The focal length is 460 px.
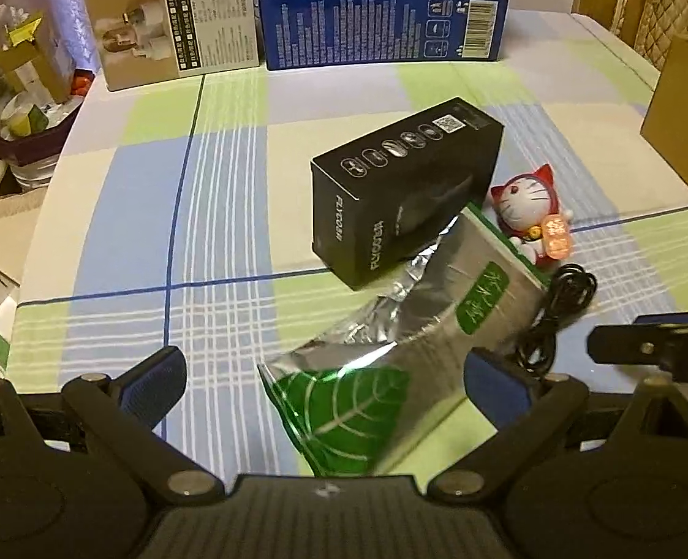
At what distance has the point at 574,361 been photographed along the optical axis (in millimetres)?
264

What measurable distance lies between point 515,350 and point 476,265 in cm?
5.6

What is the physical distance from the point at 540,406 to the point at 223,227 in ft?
0.93

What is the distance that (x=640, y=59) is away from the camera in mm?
547

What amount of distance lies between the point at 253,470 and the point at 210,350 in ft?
0.27

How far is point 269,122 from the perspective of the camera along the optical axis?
0.41 metres

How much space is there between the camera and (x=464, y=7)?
43.2 cm

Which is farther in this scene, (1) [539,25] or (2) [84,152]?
(1) [539,25]

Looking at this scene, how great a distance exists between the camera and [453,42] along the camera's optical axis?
469 mm

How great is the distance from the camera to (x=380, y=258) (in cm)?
29.0

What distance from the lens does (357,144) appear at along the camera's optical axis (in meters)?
0.26

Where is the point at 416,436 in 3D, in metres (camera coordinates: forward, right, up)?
(0.229, 0.038, -0.083)

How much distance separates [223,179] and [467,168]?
0.19m

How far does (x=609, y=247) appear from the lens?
0.32 m

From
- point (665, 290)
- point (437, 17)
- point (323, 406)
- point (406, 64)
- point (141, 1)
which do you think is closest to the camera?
point (323, 406)

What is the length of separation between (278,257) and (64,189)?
21.8cm

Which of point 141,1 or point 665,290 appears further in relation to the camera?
point 141,1

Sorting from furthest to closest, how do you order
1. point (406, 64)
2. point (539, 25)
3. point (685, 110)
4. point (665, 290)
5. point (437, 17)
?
point (539, 25) → point (406, 64) → point (437, 17) → point (685, 110) → point (665, 290)

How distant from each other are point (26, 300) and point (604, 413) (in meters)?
0.35

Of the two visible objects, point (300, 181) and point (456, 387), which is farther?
point (300, 181)

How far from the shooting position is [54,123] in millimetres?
810

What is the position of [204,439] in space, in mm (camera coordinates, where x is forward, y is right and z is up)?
(235, -76, -90)

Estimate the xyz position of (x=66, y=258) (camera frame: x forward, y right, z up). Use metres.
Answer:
(0.307, -0.213, 0.012)
